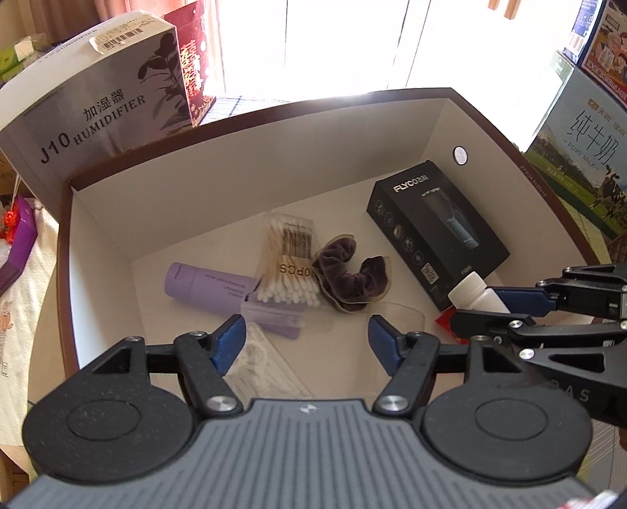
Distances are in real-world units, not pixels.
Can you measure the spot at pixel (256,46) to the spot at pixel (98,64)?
1.346 m

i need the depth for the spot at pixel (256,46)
1.138 m

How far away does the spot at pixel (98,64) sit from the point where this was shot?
0.112 m

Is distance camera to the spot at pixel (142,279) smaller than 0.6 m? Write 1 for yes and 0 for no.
1

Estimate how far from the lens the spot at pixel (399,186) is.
0.254 m

